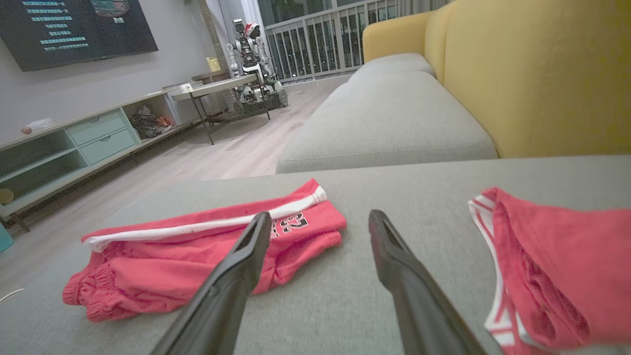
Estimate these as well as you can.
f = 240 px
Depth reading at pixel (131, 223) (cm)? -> 43.9
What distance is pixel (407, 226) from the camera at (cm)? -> 27.7
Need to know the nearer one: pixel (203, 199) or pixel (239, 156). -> pixel (203, 199)
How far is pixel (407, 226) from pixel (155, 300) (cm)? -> 28.2
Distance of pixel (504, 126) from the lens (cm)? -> 54.1
